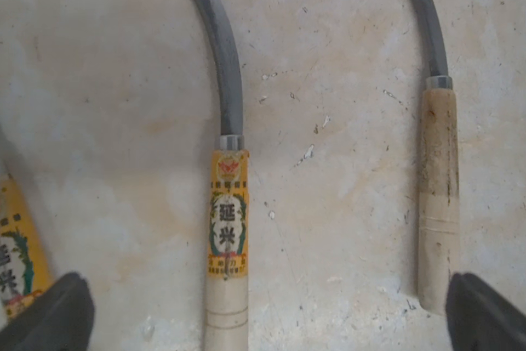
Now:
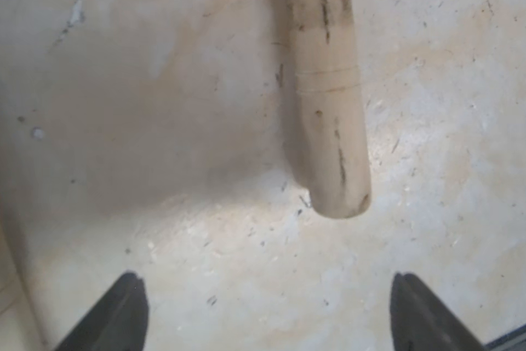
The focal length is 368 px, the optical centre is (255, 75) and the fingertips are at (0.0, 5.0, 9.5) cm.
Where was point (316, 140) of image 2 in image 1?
[434, 260]
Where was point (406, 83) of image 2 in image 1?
[475, 241]
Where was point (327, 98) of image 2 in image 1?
[444, 236]
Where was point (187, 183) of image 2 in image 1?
[344, 270]
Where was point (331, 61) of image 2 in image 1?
[449, 216]
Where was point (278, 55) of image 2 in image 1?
[407, 204]
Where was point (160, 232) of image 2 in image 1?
[322, 300]
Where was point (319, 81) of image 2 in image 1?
[440, 226]
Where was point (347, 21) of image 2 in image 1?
[457, 195]
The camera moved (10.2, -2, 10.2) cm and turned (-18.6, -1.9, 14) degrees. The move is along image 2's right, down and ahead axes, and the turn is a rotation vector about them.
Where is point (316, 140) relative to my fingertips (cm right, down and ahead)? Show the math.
In image 1: (434, 260)
Lens distortion: small
Without the rotation = (434, 260) rotated by (18.6, 1.9, -14) degrees = (457, 85)
Parallax in x = 457 - 316 = 141 px
Pixels from centre = 457 - 255 = 202 px
Depth = (focal length · move right - pixels from centre · move ahead) / parallax = (368 · 10.2 - 202 · 10.2) / 141 = (3753.6 - 2060.4) / 141 = 1693.2 / 141 = 12.0 cm
Right of the camera = (x - centre x) · depth / focal length = (316 - 255) · 12.0 / 368 = 2.0 cm
Down from the camera = (y - centre y) · depth / focal length = (140 - 75) · 12.0 / 368 = 2.1 cm
From the fingertips = (right, down, depth) - fingertips = (2.0, 2.1, 12.0) - (0.0, 5.0, 9.5) = (2.0, -2.9, 2.5) cm
If I closed now, would that point be between the fingertips? no
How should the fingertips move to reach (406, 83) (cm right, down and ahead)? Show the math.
In image 1: (475, 241)
Lens distortion: small
Without the rotation = (475, 241) rotated by (18.6, 1.9, -14) degrees = (495, 59)
Parallax in x = 495 - 406 = 89 px
Pixels from centre = 495 - 255 = 240 px
Depth = (focal length · move right - pixels from centre · move ahead) / parallax = (368 · 10.2 - 240 · 10.2) / 89 = (3753.6 - 2448) / 89 = 1305.6 / 89 = 14.7 cm
Right of the camera = (x - centre x) · depth / focal length = (406 - 255) · 14.7 / 368 = 6.0 cm
Down from the camera = (y - centre y) · depth / focal length = (83 - 75) · 14.7 / 368 = 0.3 cm
From the fingertips = (right, down, depth) - fingertips = (6.0, 0.3, 14.7) - (0.0, 5.0, 9.5) = (6.0, -4.7, 5.2) cm
If I closed now, would that point be between the fingertips? no
